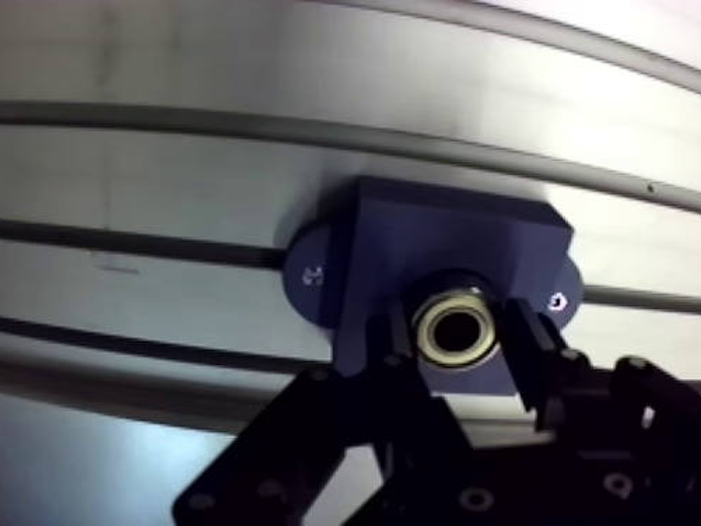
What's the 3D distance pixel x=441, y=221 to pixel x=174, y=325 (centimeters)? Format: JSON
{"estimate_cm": 11.8}
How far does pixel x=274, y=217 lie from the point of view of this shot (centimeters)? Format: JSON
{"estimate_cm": 19.4}
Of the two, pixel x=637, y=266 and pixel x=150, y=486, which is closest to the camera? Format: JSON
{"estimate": "pixel x=637, y=266"}
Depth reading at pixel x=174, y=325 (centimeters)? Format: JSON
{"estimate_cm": 21.4}
